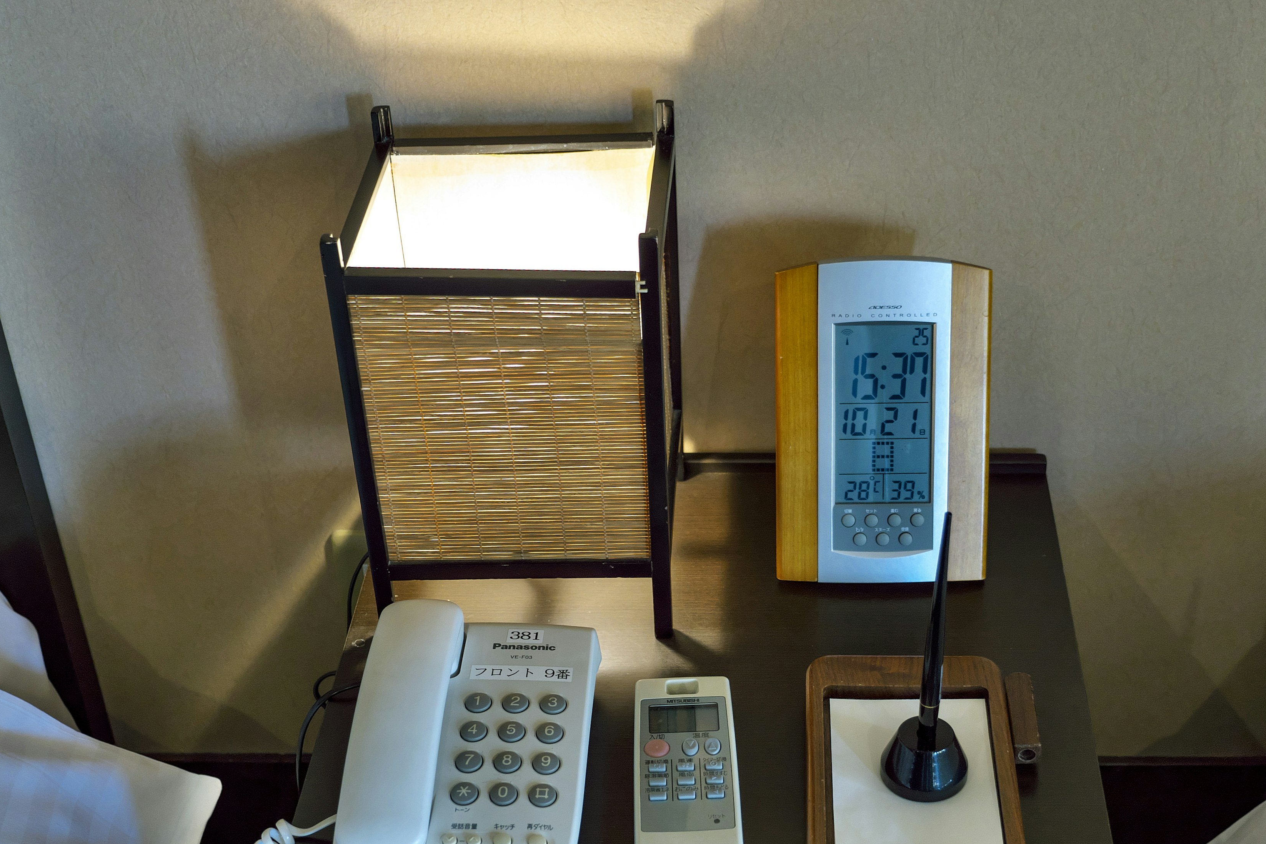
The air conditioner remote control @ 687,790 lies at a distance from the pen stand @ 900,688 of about 153 millimetres.
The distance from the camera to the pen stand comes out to 1031 millimetres.
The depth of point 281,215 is 1184 millimetres.
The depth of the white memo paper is 962 millimetres.
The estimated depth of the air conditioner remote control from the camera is 960 millimetres.
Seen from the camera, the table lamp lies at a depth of 1006 millimetres.
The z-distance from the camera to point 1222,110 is 1115 millimetres.
